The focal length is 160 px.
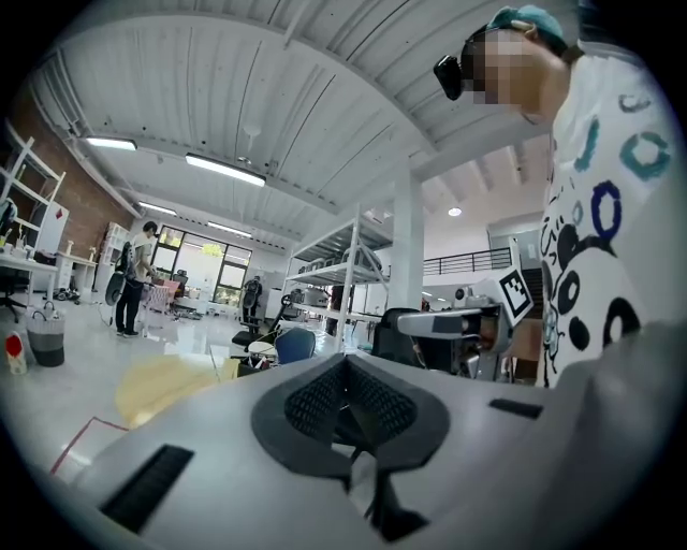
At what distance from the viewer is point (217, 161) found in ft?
5.244

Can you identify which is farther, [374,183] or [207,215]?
[207,215]

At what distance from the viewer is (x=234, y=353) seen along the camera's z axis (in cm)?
234.7

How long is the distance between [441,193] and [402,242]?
626.0 centimetres

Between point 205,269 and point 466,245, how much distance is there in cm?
1034.4

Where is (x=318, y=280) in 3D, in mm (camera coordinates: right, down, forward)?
(-409, 96, 2554)

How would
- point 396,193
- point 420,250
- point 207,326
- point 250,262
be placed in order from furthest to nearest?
point 250,262
point 207,326
point 396,193
point 420,250

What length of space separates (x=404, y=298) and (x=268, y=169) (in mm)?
2716

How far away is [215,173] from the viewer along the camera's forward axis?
2.239m

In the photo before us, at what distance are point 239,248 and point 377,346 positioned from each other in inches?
227.88

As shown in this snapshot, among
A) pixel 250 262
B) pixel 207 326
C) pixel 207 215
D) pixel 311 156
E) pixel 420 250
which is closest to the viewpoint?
pixel 420 250

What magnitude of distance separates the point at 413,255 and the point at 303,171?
6.852ft

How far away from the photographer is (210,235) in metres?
4.674

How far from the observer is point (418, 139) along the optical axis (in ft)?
4.235

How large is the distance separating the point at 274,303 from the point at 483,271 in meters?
8.187

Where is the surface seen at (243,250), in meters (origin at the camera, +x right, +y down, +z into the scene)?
(-3.617, -0.865, 5.247)

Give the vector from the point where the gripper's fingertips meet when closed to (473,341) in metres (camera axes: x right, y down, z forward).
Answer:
(0.160, 0.033, 0.059)

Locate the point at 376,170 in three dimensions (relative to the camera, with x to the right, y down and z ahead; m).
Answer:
(0.461, -1.499, 2.064)

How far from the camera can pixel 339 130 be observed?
4.978 feet

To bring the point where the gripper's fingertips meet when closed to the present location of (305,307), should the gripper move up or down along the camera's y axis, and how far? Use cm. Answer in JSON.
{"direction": "down", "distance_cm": 34.8}

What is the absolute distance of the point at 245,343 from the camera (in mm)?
1836

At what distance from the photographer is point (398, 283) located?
1458 millimetres

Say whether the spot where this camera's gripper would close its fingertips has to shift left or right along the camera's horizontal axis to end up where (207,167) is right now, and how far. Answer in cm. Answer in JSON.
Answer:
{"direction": "left", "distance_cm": 192.0}

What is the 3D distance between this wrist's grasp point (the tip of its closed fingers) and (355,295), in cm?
877.6

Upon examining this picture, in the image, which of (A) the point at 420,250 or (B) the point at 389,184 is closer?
(A) the point at 420,250

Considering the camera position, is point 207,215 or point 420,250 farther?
point 207,215

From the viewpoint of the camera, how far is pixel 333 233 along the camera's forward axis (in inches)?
72.25
